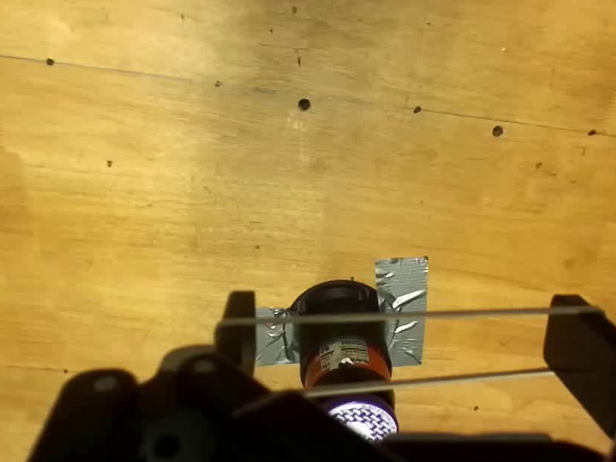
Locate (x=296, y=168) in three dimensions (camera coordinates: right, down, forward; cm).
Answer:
(-1.0, -5.2, 46.4)

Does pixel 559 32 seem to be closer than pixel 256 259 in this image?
Yes

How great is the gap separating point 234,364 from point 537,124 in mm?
408

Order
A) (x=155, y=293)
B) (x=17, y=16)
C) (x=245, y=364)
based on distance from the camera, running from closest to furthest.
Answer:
(x=245, y=364), (x=17, y=16), (x=155, y=293)

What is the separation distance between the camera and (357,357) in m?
0.44

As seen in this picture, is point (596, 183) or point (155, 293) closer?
point (596, 183)

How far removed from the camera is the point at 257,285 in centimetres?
51.6

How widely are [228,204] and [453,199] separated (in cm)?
19.6

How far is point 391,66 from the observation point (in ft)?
1.41

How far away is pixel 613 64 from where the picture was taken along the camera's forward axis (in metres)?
0.43

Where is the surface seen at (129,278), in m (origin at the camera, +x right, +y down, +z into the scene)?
(-0.167, 0.045, 0.510)

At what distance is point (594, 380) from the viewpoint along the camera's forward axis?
0.14m

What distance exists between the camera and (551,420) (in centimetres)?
60.0

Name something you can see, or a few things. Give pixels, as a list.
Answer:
- taut rubber band (477,314)

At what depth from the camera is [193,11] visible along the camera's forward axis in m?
0.41

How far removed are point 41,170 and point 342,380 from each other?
304 mm

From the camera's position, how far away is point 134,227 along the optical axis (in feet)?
1.59

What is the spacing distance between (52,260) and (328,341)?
262 millimetres
